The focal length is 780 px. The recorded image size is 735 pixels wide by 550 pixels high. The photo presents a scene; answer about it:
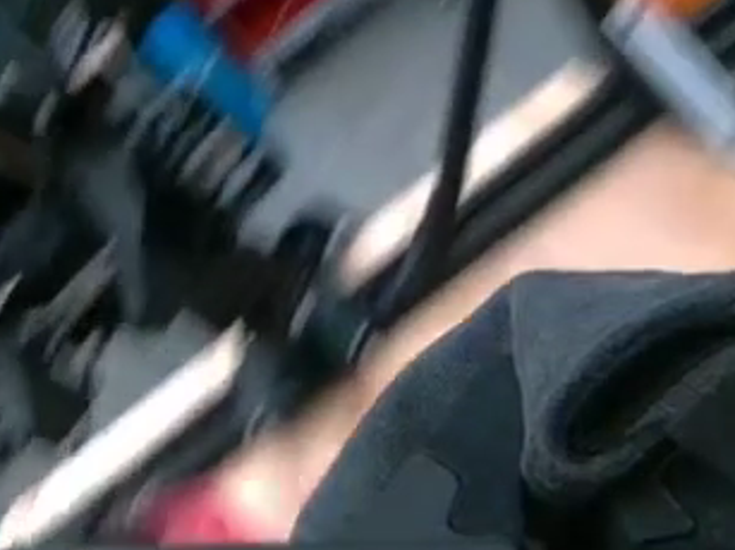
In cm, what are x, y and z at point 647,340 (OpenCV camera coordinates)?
(2.9, 0.7, 7.8)

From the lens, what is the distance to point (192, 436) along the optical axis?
709 mm

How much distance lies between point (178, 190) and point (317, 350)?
13.33 inches

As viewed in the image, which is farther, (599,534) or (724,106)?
(724,106)

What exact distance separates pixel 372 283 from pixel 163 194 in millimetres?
384

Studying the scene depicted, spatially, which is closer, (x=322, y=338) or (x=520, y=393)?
(x=520, y=393)

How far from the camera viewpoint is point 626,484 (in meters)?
0.068

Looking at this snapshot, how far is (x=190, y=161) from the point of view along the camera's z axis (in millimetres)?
317

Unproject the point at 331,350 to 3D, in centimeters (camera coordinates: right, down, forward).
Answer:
(-2.7, 6.1, 64.1)

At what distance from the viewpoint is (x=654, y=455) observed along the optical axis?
0.072 m

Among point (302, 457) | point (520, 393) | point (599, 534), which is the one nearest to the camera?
point (599, 534)

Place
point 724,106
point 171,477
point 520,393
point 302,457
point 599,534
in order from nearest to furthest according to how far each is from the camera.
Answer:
point 599,534 → point 520,393 → point 724,106 → point 302,457 → point 171,477

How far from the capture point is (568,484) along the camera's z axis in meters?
0.073

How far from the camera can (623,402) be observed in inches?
3.14

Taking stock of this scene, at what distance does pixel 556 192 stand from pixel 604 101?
9.8cm

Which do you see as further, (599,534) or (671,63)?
(671,63)

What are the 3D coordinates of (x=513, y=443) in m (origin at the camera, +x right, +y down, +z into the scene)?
(0.015, 0.017, 0.077)

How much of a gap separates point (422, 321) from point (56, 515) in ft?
1.343

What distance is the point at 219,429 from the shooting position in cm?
69.3

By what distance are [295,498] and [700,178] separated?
379 millimetres

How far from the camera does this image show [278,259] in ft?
2.021

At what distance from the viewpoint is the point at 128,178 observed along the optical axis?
302mm

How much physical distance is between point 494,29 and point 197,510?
1.309 feet
